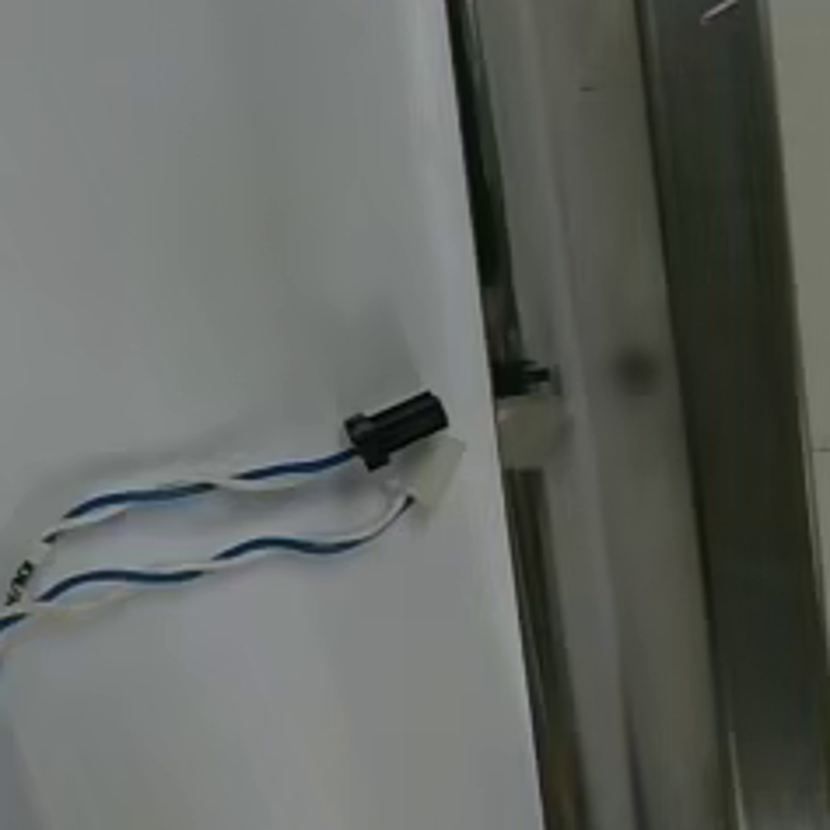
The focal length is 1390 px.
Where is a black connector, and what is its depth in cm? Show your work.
Pixel: (372, 443)
Endpoints: (354, 447), (438, 405)
Apparent size = √((438 - 354)² + (447 - 405)²) = 94 px
Real size ≈ 1.1 cm
Depth = focal length × real size / apparent size = 1390 × 1.1 / 94 = 16.3 cm
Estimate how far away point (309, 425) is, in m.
0.16
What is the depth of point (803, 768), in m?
0.14
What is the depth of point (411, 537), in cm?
16.3
